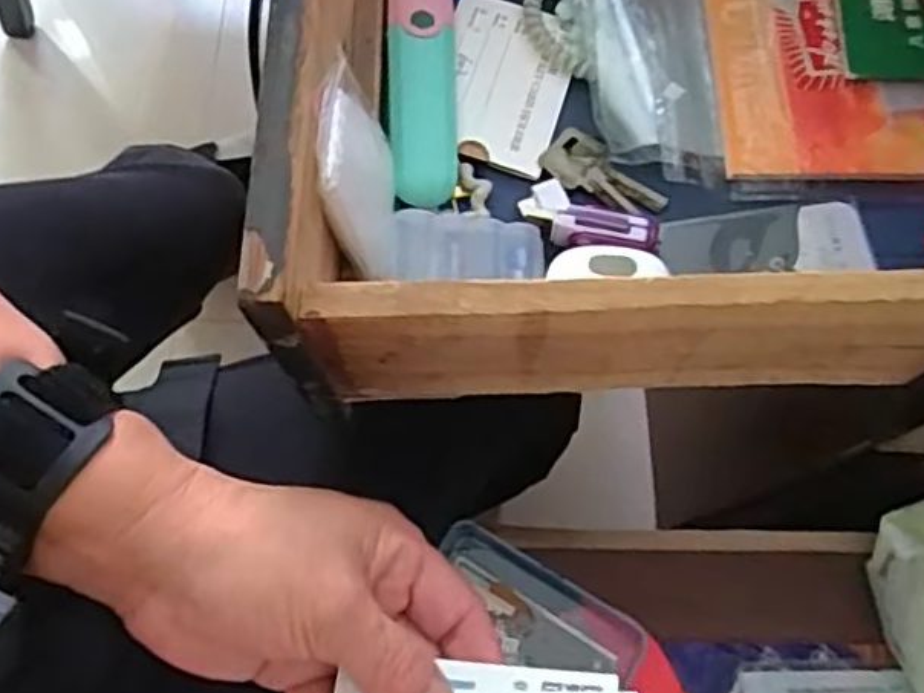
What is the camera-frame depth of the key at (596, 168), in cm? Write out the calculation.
Opposite edges: (560, 134), (658, 213)
Actual size across the line of sight ≈ 5.5 cm
Size in the image = √((658 − 560)² + (213 − 134)²) = 126 px
Focal length ≈ 890 px
Depth = focal length × actual size / size in the image = 890 × 5.5 / 126 = 38.8 cm
